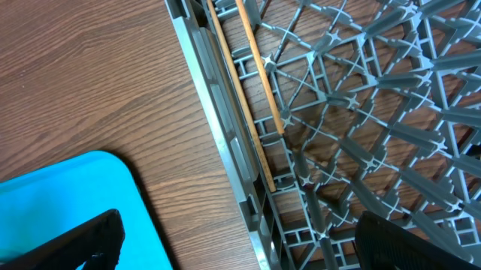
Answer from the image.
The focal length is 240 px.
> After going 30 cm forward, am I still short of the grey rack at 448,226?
no
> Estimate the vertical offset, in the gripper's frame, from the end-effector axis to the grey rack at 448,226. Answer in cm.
13.6 cm down
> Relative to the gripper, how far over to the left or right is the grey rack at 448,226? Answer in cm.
23.5 cm right
